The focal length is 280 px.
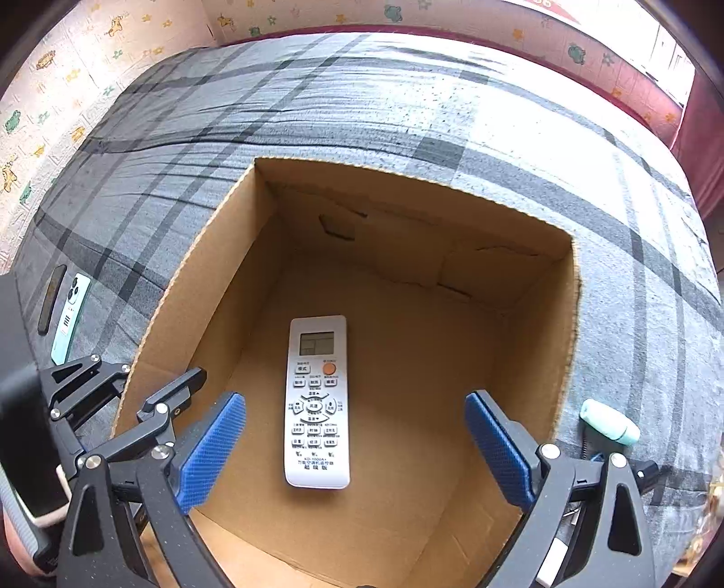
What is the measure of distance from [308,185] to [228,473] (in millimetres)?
241

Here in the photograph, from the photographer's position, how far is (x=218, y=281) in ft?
0.547

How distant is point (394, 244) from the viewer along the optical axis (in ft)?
0.648

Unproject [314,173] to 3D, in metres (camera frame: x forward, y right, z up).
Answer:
(0.160, -0.027, 0.089)

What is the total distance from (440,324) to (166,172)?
19.18 inches

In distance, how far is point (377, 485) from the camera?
185mm

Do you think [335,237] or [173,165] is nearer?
[335,237]

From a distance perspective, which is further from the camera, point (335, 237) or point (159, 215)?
point (159, 215)

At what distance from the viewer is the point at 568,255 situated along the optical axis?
12.2cm

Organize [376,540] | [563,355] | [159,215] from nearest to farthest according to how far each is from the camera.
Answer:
[563,355]
[376,540]
[159,215]

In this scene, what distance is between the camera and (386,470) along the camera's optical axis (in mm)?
189

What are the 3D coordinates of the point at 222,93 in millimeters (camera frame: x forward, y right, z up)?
(432, -309, 506)

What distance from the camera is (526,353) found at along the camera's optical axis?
151 mm

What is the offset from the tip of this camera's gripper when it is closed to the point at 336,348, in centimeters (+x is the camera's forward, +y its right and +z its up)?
(8.1, -1.6, 1.1)

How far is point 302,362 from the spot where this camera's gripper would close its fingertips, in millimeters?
90

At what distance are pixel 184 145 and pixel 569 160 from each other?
0.647 metres

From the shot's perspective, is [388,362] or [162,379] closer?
[162,379]

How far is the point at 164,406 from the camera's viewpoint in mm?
129

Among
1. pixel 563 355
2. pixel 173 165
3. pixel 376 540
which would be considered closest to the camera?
pixel 563 355

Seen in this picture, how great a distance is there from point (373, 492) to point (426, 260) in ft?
0.599

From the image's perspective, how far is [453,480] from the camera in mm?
180

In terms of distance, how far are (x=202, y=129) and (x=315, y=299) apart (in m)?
0.449

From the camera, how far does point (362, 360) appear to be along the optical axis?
0.219m

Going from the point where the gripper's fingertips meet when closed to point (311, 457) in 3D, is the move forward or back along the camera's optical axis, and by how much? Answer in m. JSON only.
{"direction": "forward", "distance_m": 0.046}

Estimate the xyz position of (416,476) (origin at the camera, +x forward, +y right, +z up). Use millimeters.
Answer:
(185, 46, -124)

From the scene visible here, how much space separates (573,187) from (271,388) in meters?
0.430

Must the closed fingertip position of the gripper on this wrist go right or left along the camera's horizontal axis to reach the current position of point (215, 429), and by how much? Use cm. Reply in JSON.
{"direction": "left", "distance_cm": 5.0}
